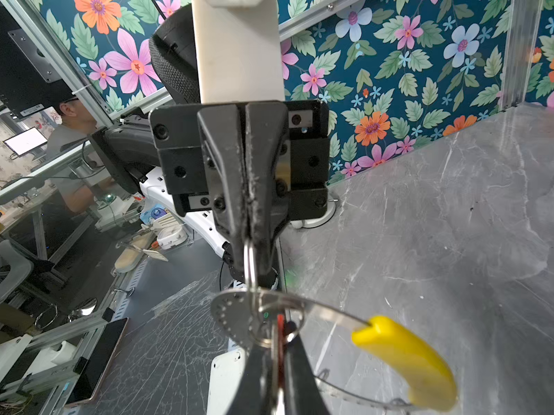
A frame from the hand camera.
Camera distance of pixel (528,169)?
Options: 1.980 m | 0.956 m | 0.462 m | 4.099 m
0.462 m
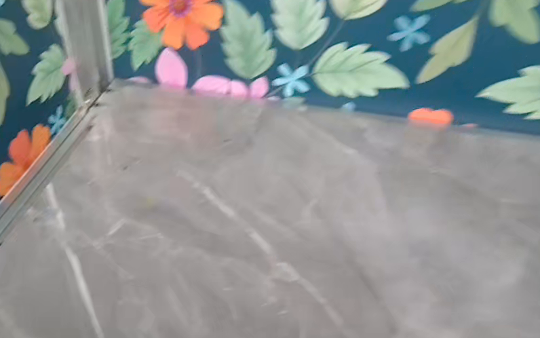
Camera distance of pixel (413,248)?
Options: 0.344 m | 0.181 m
0.344 m
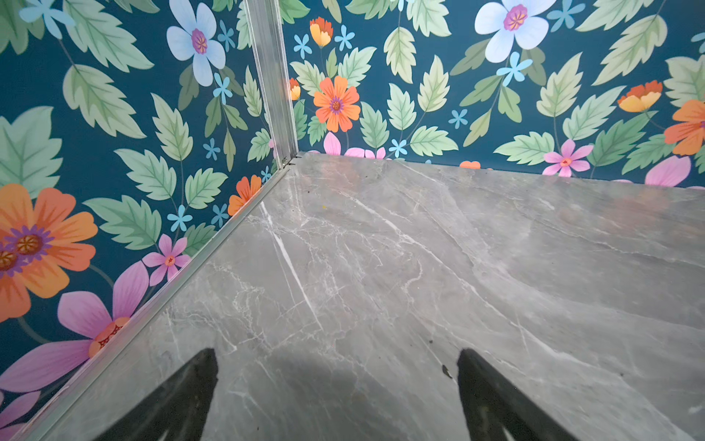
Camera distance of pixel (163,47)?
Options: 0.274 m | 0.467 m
0.274 m
